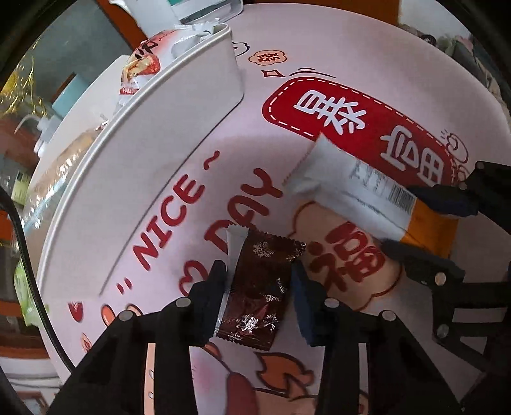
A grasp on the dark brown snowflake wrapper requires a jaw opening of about 3.6 cm.
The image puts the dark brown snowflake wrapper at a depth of 11.5 cm.
